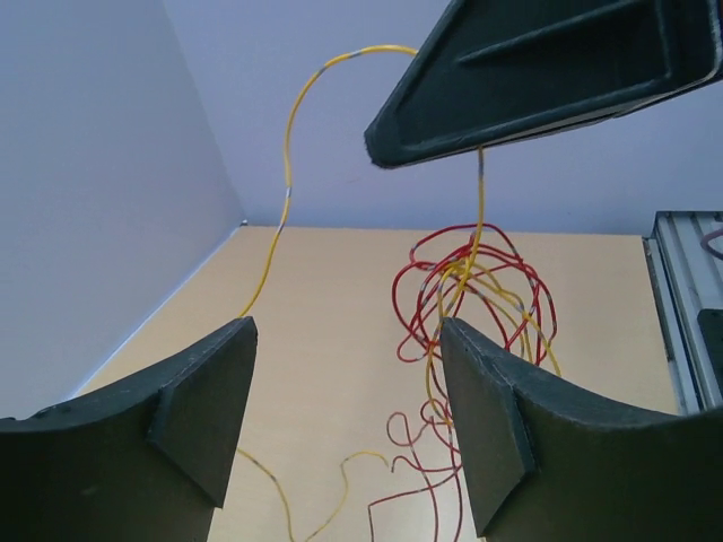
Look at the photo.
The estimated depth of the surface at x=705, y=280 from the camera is fifty-four centimetres.
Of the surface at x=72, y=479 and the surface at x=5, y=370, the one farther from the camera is the surface at x=5, y=370.
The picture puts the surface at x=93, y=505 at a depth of six centimetres.
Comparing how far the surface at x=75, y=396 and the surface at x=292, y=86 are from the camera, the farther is the surface at x=292, y=86.
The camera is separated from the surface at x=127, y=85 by sixty-four centimetres.
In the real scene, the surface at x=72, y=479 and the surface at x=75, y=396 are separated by sixty-six centimetres, point to point.
